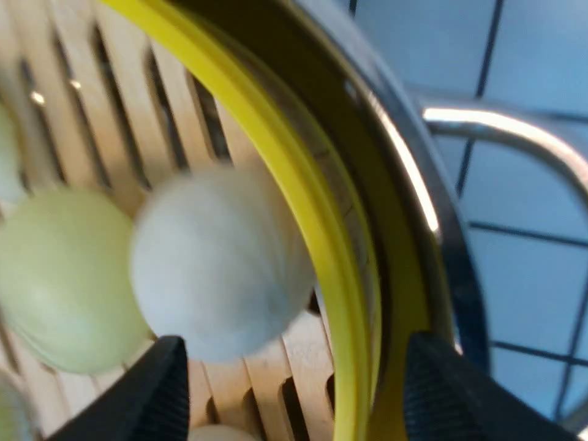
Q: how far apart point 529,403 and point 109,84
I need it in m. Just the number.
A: 0.174
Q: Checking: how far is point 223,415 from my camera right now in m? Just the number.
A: 0.195
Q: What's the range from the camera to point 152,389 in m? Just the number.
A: 0.091
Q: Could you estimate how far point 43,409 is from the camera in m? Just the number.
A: 0.219
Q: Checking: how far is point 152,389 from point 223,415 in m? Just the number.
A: 0.112
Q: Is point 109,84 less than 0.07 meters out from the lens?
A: no
